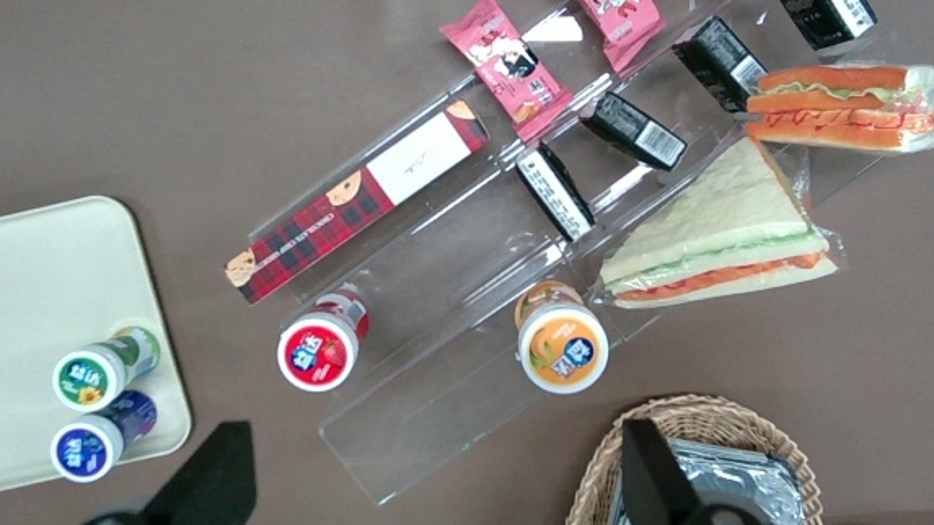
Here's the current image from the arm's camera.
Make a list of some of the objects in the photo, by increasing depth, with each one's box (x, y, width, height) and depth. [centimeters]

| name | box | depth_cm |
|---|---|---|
| small white bottle | [277, 289, 93, 104] | 44.5 |
| red plaid box | [225, 101, 264, 202] | 48.8 |
| small white bottle | [52, 326, 109, 86] | 53.8 |
| small white bottle | [51, 391, 107, 92] | 54.4 |

